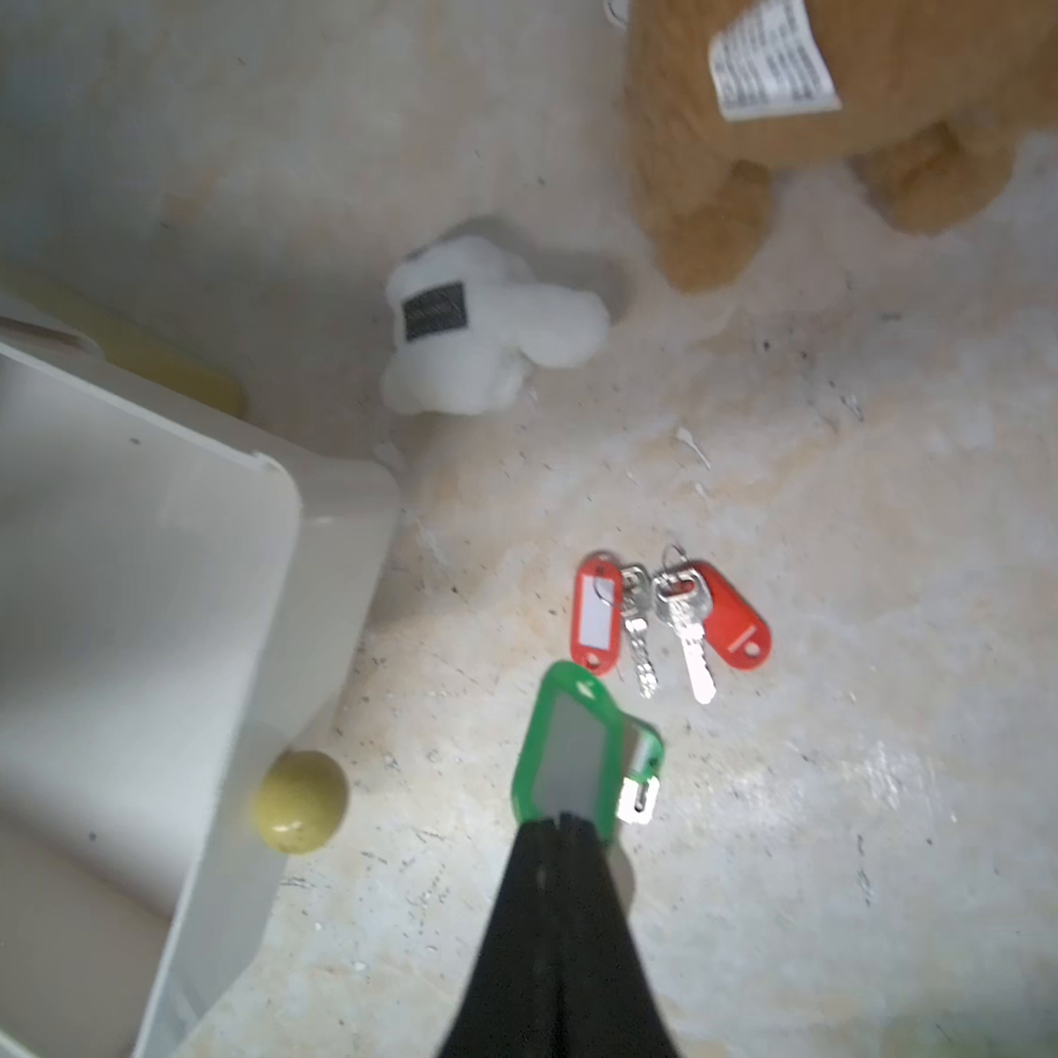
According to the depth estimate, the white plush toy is 237 mm from the camera.
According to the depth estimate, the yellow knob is 188 mm from the camera.
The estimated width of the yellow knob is 27 mm.
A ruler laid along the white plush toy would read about 89 mm.
